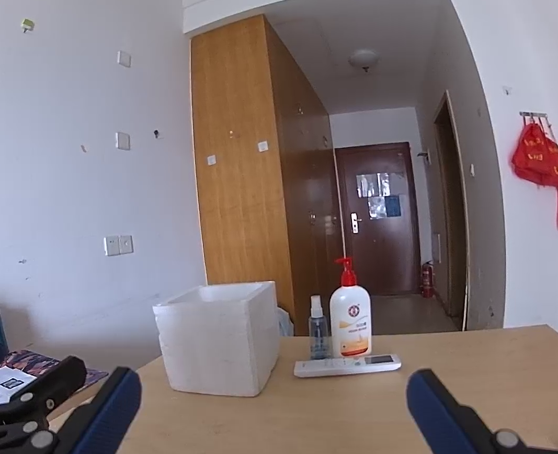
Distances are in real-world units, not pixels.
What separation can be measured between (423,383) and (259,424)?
0.368 m

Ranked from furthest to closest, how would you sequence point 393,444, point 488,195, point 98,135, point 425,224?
point 425,224, point 488,195, point 98,135, point 393,444

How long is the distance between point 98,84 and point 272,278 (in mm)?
1498

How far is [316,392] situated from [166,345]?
0.857ft

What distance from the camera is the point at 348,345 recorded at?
555 millimetres

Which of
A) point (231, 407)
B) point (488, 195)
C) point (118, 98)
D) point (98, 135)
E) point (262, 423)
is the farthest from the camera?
point (488, 195)

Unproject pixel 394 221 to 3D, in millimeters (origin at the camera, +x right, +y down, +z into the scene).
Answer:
(1533, -109, 4084)

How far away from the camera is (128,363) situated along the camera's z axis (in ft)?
4.262

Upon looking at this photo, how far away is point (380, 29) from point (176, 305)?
260.9 cm

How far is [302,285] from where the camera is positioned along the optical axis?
7.018 feet

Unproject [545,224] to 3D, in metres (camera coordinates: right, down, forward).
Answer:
(1.471, -0.086, 1.325)

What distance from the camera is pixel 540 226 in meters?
1.336

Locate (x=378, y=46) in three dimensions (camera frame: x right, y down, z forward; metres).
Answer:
(0.867, -1.633, 2.434)

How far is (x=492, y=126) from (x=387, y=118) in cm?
285.1

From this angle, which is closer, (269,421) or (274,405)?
(269,421)

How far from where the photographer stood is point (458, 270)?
9.075 ft

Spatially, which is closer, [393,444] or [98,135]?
[393,444]

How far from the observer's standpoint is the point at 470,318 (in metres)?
2.091

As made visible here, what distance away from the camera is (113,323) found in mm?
1263

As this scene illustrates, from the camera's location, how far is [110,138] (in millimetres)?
1369

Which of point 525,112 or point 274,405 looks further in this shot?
point 525,112

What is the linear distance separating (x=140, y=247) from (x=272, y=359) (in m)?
1.194

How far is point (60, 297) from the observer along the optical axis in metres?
1.014
